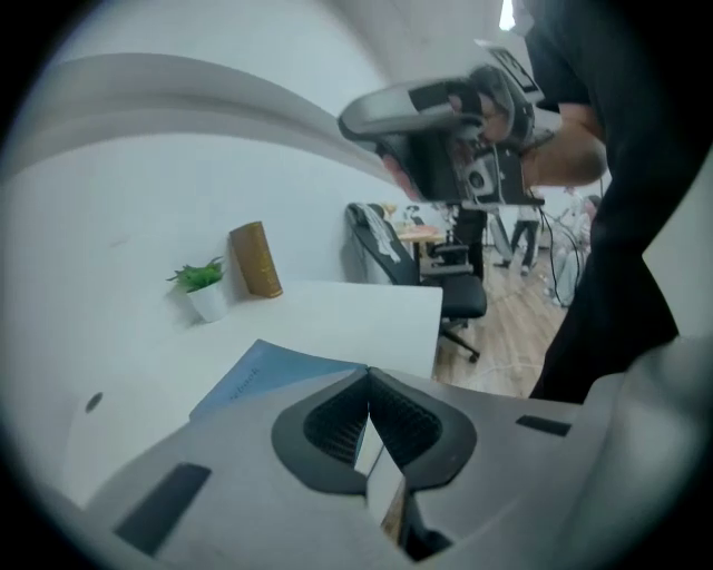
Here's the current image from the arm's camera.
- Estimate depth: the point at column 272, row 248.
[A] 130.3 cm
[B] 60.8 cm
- B
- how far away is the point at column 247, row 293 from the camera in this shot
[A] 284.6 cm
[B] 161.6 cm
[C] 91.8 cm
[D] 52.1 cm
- D
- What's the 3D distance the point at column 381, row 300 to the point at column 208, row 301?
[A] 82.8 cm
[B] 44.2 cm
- B
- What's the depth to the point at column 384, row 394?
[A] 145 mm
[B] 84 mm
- B
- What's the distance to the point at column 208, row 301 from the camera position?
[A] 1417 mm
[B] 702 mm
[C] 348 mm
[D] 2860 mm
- C
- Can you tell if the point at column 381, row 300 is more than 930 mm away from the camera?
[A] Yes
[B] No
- B
